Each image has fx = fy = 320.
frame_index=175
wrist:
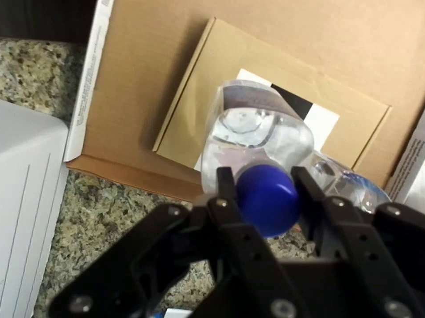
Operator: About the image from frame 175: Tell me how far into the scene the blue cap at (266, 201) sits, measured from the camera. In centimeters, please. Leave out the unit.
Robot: 14.6
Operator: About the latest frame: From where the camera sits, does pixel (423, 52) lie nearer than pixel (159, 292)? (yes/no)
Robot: No.
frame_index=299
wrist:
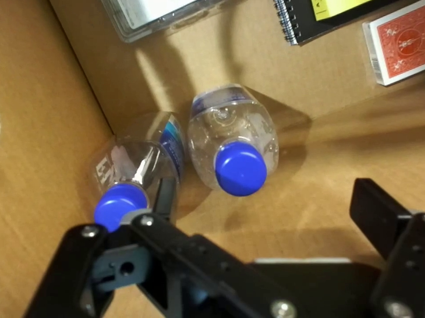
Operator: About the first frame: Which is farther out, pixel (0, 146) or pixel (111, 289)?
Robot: pixel (0, 146)
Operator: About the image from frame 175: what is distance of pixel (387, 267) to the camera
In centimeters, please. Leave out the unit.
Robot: 8.6
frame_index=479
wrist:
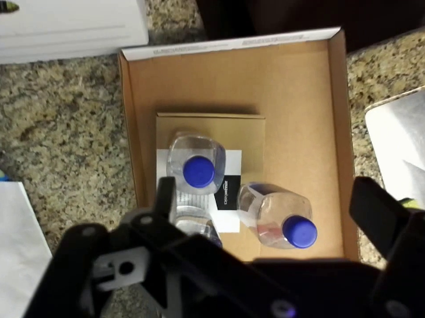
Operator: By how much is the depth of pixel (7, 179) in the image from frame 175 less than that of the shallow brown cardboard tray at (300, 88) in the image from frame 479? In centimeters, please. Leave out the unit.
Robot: 26.2
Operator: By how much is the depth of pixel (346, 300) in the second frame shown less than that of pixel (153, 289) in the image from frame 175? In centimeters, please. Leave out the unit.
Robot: 2.4
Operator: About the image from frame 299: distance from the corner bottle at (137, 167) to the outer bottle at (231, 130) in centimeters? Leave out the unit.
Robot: 7.6
